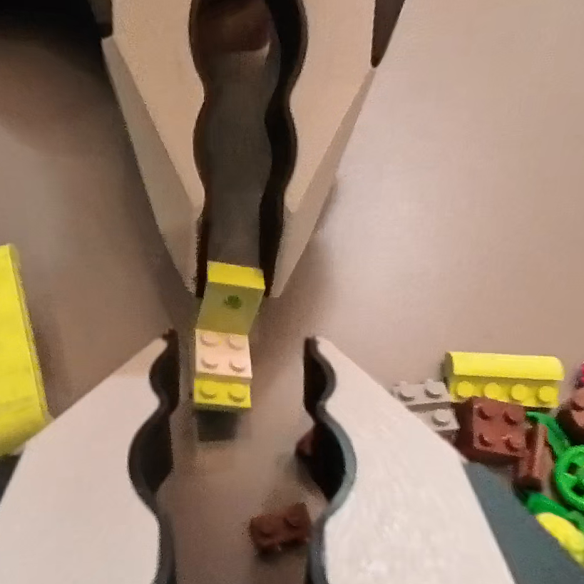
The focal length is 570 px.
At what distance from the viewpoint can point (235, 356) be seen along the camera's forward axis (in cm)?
15.8

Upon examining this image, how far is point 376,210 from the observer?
21.9 centimetres

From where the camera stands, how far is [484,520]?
3.15 inches

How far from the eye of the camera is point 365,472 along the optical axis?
88mm

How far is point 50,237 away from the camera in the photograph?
20.4cm

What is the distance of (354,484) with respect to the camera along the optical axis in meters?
0.085

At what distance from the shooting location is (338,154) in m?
0.165

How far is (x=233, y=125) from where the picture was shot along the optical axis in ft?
0.782
